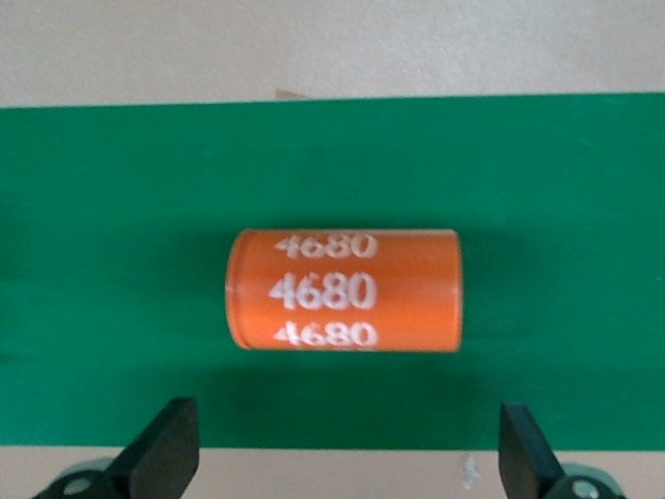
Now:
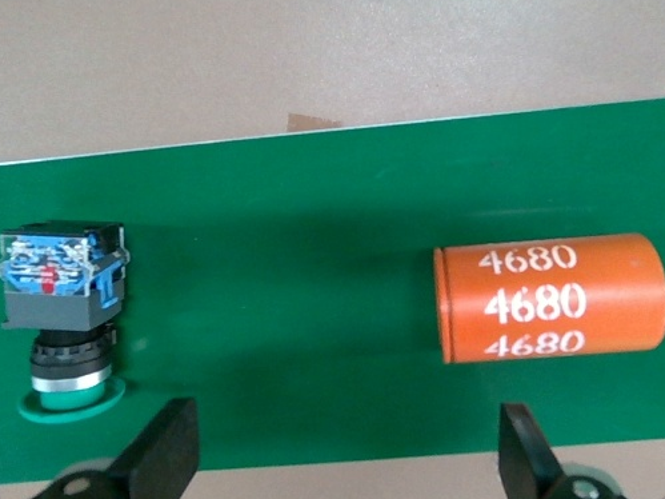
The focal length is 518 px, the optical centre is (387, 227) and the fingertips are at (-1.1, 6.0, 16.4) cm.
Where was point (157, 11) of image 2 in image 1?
out of view
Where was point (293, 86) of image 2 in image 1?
[283, 61]
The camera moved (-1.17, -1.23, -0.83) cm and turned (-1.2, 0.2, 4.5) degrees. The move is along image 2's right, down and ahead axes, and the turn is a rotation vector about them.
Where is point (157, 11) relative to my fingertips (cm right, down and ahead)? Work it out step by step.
In image 1: out of view, so can't triangulate
Depth ≈ 27.1 cm
Right of the camera = (x − centre x) × depth / focal length = (157 − 387) × 27.1 / 518 = -12.0 cm
Down from the camera = (y − centre y) × depth / focal length = (11 − 227) × 27.1 / 518 = -11.3 cm
From the fingertips = (right, down, depth) − fingertips = (-12.0, -11.3, 27.1) − (-1.1, 6.0, 16.4) = (-10.9, -17.3, 10.7) cm
Would closing now pinch that exact spot? no
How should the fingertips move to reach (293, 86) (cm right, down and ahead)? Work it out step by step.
In image 1: (283, 61)
Lens distortion: small
Without the rotation = (283, 61) rotated by (1.2, -0.2, -4.5) degrees = (267, 58)
Parallax in y = 58 − 86 = -28 px
Pixels from centre = 58 − 227 = -169 px
Depth = (focal length × move down − pixels from centre × move ahead) / parallax = (518 × (-1.23) − (-169) × (-0.83)) / (-28) = (-637.14 − 140.27) / (-28) = -777.41 / (-28) = 27.8 cm
Right of the camera = (x − centre x) × depth / focal length = (293 − 387) × 27.8 / 518 = -5.0 cm
Down from the camera = (y − centre y) × depth / focal length = (86 − 227) × 27.8 / 518 = -7.6 cm
From the fingertips = (right, down, depth) − fingertips = (-5.0, -7.6, 27.8) − (-1.1, 6.0, 16.4) = (-3.9, -13.6, 11.4) cm
Would closing now pinch that exact spot? no
